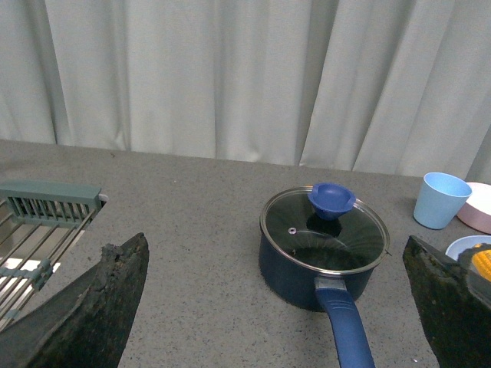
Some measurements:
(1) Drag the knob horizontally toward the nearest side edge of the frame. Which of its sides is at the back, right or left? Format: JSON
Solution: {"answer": "left"}
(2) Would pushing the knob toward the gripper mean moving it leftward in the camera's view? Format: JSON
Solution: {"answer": "yes"}
